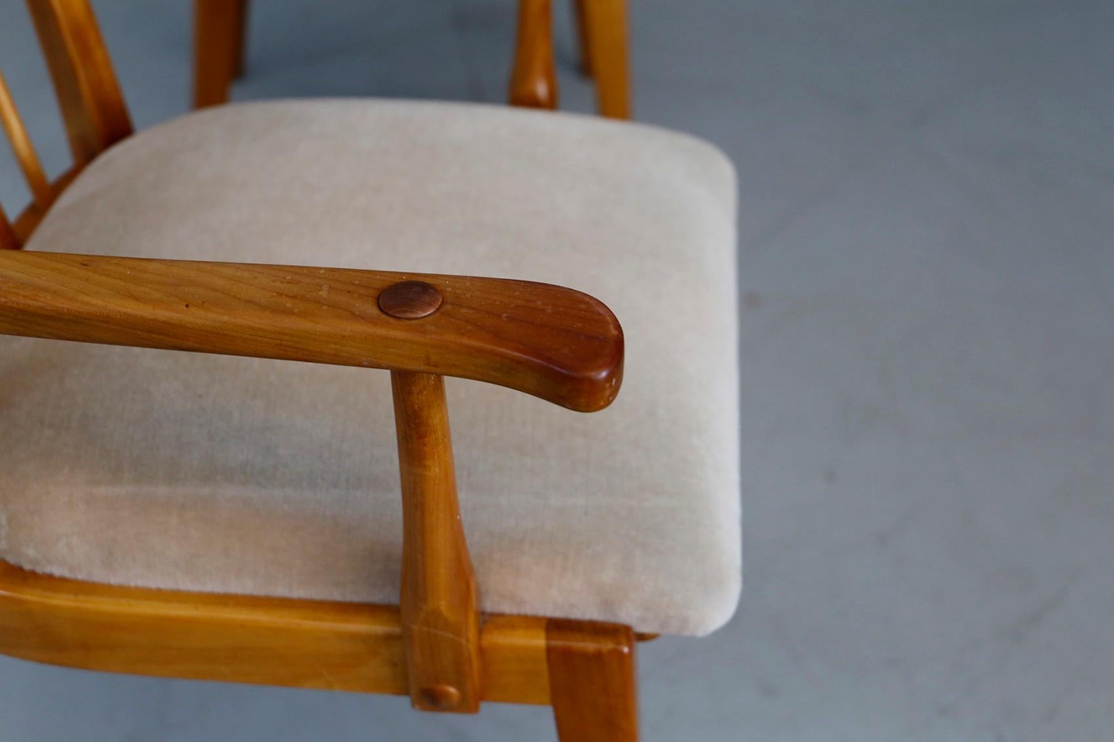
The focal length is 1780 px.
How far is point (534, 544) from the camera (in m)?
1.045
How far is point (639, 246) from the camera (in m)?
1.204
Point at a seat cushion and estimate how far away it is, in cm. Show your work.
Pixel: (334, 429)
Opposite edges: (0, 390), (735, 351)
Apparent span = √((735 − 0)² + (390 − 351)²) = 736 px
Real span ≈ 45.0 cm
Depth = focal length × real span ÷ apparent span = 1780 × 45.0 ÷ 736 = 108.8 cm
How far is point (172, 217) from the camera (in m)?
1.200
